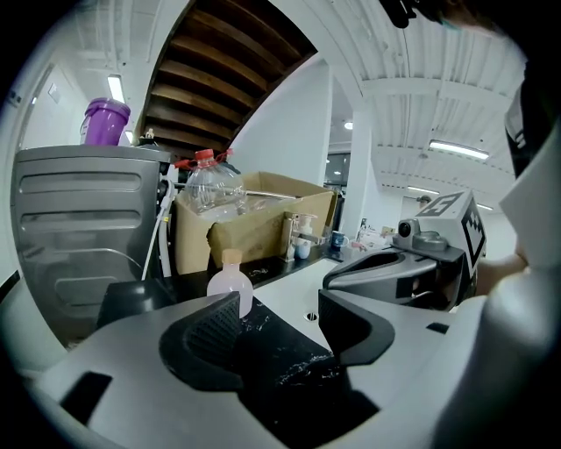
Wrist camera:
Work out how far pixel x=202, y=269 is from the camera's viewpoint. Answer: 312 millimeters.
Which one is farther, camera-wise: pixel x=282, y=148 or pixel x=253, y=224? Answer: Pixel x=282, y=148.
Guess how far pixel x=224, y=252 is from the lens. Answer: 198 millimeters.
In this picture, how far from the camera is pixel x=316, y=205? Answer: 570 millimeters.
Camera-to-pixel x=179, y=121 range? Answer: 1174 millimeters.
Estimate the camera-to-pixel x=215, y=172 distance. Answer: 421 millimeters.
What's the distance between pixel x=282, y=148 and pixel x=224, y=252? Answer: 1360 millimeters.
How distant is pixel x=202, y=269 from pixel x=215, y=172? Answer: 325 millimeters.
